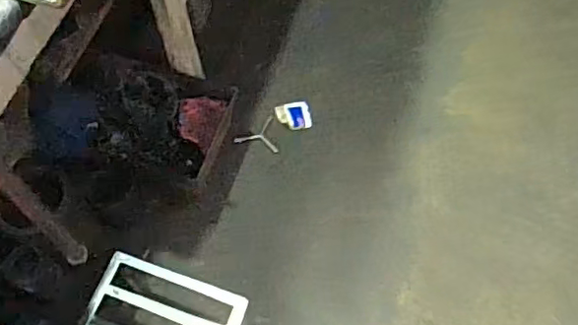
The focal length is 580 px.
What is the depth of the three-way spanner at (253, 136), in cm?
159.5
